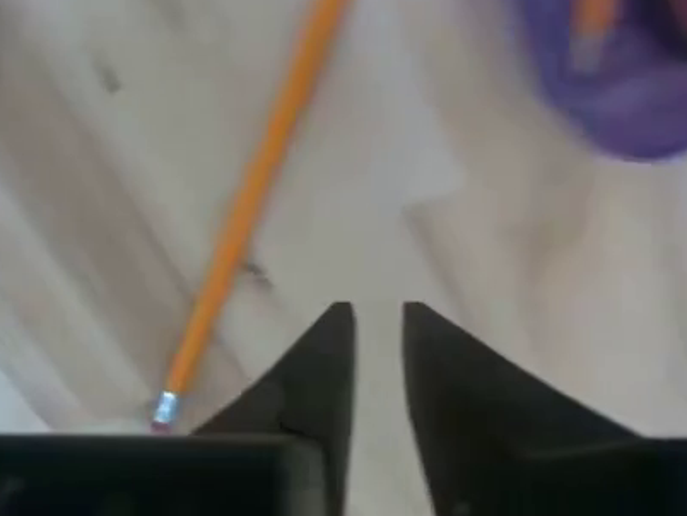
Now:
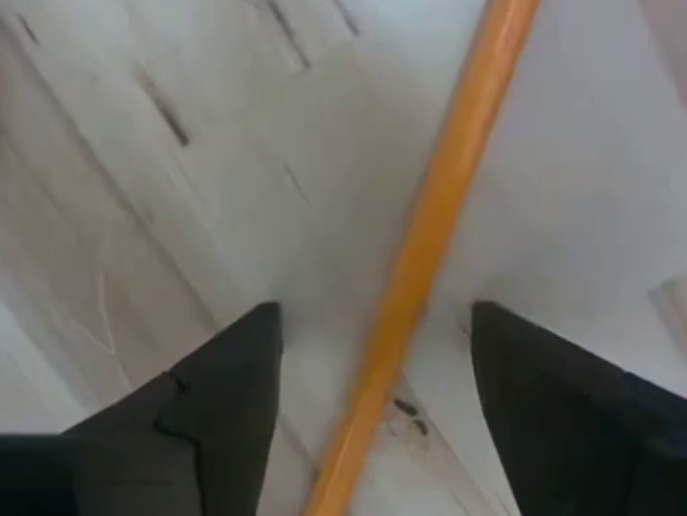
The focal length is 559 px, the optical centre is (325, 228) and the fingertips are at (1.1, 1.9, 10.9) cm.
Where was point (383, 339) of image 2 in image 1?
[237, 226]
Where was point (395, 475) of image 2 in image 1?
[246, 310]
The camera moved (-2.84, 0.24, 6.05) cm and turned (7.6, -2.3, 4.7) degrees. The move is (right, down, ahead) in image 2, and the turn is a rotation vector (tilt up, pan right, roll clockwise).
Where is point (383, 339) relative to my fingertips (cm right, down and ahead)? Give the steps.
Match in image 1: (237, 226)
Lens distortion: small
Corrected for the turn = (237, 226) rotated by (-7.6, 2.3, -4.7) degrees = (262, 307)
Shift in x = 262 − 383 = -121 px
Pixels from centre = 262 − 325 = -63 px
Depth = (focal length × move right − pixels from centre × move ahead) ÷ shift = (559 × (-2.84) − (-63) × 6.05) ÷ (-121) = (-1587.56 − (-381.15)) ÷ (-121) = -1206.41 ÷ (-121) = 10.0 cm
Right of the camera = (x − centre x) × depth ÷ focal length = (383 − 325) × 10.0 ÷ 559 = 1.0 cm
Down from the camera = (y − centre y) × depth ÷ focal length = (339 − 228) × 10.0 ÷ 559 = 2.0 cm
From the fingertips = (right, down, depth) − fingertips = (1.0, 2.0, 10.0) − (1.1, 1.9, 10.9) = (-0.1, 0.1, -0.9) cm
Between the fingers? yes
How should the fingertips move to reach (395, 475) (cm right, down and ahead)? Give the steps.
Match in image 1: (246, 310)
Lens distortion: small
Corrected for the turn = (246, 310) rotated by (-7.6, 2.3, -4.7) degrees = (277, 393)
Shift in x = 277 − 395 = -118 px
Pixels from centre = 277 − 325 = -48 px
Depth = (focal length × move right − pixels from centre × move ahead) ÷ shift = (559 × (-2.84) − (-48) × 6.05) ÷ (-118) = (-1587.56 − (-290.4)) ÷ (-118) = -1297.16 ÷ (-118) = 11.0 cm
Right of the camera = (x − centre x) × depth ÷ focal length = (395 − 325) × 11.0 ÷ 559 = 1.4 cm
Down from the camera = (y − centre y) × depth ÷ focal length = (475 − 228) × 11.0 ÷ 559 = 4.9 cm
From the fingertips = (right, down, depth) − fingertips = (1.4, 4.9, 11.0) − (1.1, 1.9, 10.9) = (0.3, 3.0, 0.1) cm
Between the fingers? no
